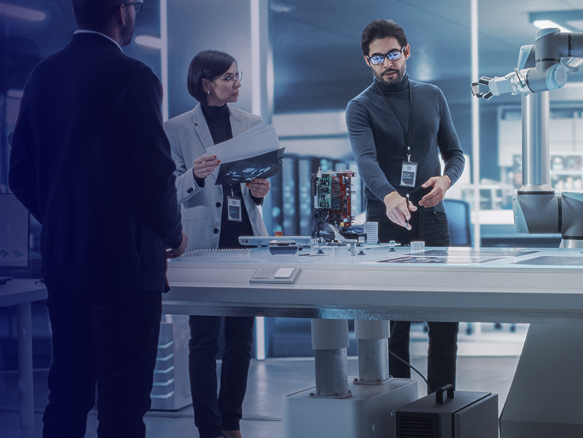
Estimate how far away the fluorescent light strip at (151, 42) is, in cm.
445.3
